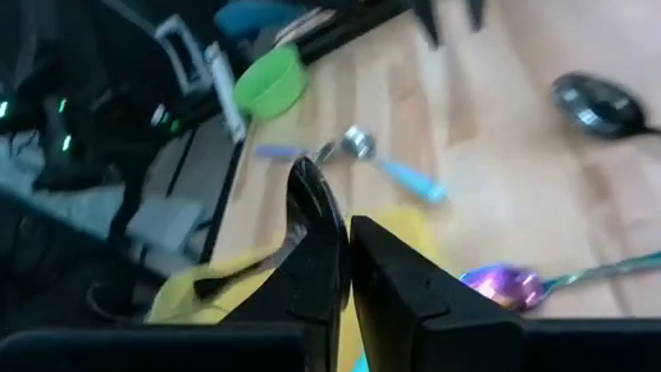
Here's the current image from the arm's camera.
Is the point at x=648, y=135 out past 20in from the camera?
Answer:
No
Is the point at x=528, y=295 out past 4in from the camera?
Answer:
Yes
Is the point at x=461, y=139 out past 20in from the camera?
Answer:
No
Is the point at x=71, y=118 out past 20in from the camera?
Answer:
Yes
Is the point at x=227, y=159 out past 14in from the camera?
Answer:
Yes
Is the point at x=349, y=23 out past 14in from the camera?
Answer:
Yes
